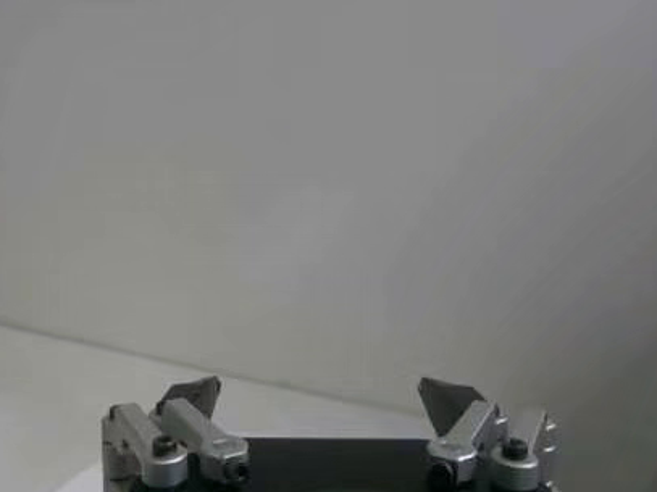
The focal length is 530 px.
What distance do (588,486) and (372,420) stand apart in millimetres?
288

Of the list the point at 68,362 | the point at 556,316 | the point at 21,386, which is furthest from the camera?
the point at 556,316

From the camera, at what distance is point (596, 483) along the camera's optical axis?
2.128 ft

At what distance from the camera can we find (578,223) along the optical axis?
60.1cm

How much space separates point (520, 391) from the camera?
63.0 cm

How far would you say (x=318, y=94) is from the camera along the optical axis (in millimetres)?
582

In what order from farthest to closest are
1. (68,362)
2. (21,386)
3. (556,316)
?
(556,316), (68,362), (21,386)

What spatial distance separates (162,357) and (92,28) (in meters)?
0.38

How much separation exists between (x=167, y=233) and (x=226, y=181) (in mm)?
92

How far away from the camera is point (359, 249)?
1.983ft

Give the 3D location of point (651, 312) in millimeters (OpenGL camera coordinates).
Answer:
(365, -76, -617)

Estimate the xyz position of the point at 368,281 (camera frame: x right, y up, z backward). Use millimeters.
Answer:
(45, -41, -610)

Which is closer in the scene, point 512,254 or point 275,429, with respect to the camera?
point 275,429

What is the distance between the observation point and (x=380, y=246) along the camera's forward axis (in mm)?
604

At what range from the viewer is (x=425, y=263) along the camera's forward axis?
607mm

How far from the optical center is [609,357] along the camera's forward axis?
624mm

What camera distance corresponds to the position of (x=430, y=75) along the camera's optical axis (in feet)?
1.90

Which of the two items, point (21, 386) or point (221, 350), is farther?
point (221, 350)

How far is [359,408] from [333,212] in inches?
9.17

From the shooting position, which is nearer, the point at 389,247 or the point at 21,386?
the point at 21,386

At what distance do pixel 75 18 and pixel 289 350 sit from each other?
1.460 feet

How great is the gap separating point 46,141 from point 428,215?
443 millimetres

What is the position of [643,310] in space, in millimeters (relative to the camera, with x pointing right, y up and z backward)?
(356, -74, -616)
